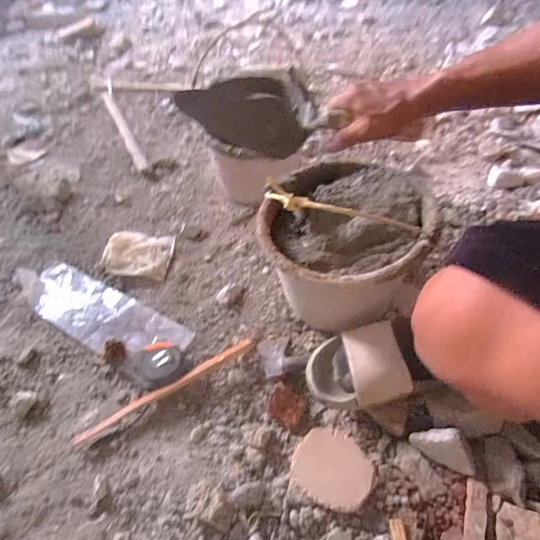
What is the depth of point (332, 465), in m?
0.471
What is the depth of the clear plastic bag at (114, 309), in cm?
64.5
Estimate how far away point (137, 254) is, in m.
0.731
